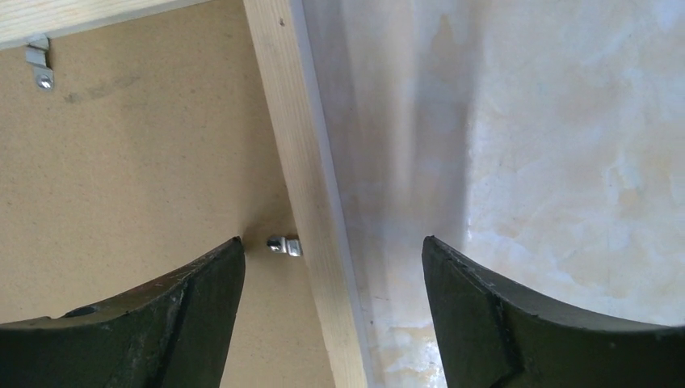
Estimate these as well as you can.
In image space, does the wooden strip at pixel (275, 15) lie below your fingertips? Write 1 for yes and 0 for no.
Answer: 0.
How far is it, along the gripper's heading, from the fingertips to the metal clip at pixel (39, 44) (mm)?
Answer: Roughly 49 mm.
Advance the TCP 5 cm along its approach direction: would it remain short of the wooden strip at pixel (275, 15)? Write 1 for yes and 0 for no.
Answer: 0
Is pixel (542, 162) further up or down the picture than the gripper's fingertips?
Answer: Pixel (542, 162) is further up in the picture.
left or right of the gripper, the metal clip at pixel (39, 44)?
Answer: That's left.
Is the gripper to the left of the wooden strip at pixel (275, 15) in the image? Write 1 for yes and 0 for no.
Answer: 0
